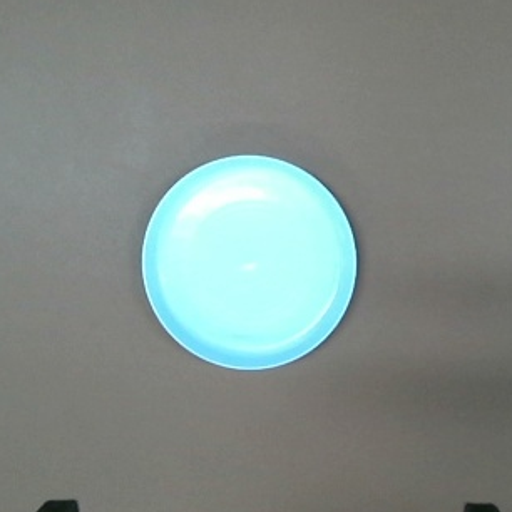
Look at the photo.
From the image, the width of the blue plate is estimated at 18.9 cm.
The distance from the camera to the blue plate is 57.6 cm.
